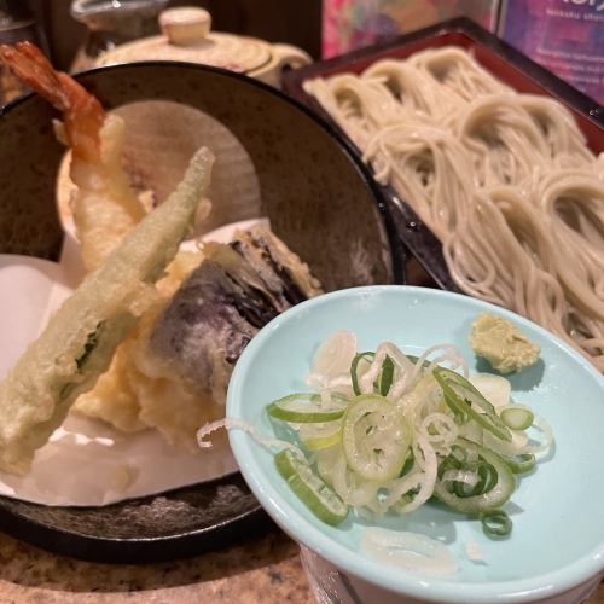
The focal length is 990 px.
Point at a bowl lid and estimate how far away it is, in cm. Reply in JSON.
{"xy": [192, 44], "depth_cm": 59.7}
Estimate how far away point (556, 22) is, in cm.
55.8
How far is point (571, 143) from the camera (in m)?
0.528
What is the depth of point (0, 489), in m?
0.391
